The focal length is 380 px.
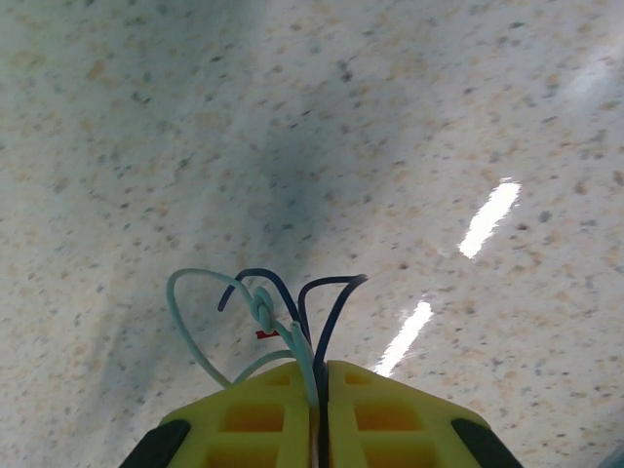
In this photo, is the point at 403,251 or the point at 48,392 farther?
the point at 48,392

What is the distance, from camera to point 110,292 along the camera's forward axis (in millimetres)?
141

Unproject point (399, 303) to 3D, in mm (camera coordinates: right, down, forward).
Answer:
(30, 23, 133)

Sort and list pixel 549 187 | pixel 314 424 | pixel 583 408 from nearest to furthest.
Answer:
pixel 314 424
pixel 549 187
pixel 583 408

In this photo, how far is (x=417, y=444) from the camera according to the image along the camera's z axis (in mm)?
58

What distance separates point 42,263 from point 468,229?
0.15 m

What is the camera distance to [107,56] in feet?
0.38

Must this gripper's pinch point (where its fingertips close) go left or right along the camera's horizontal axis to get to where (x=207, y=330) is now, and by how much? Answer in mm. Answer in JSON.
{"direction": "left", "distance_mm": 41}

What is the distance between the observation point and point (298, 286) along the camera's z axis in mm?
134

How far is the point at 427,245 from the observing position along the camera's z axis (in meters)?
0.13

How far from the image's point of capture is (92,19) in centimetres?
11.3

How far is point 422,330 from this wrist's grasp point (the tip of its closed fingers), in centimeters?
5.6

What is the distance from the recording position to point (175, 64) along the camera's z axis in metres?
0.12

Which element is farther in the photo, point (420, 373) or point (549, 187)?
point (420, 373)

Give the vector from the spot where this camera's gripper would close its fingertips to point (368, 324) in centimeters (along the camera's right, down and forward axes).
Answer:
(1.8, -0.4, 4.3)

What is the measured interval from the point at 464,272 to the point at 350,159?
54 mm

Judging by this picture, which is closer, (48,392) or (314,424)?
(314,424)

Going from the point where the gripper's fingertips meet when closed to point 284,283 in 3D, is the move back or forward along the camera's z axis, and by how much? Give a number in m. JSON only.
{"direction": "forward", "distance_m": 0.041}

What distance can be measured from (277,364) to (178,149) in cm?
8.4

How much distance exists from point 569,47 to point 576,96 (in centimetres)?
1.3

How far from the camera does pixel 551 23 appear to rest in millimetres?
104

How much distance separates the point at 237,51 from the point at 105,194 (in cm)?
6.5

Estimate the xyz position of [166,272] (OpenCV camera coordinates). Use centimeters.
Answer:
(-5.3, 1.2, 13.6)

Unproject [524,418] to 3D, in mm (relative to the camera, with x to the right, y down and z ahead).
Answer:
(79, 68, 142)

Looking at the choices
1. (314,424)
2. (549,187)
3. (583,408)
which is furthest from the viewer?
(583,408)

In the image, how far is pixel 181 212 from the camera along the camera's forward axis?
12.9cm

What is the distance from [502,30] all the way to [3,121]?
6.21 inches
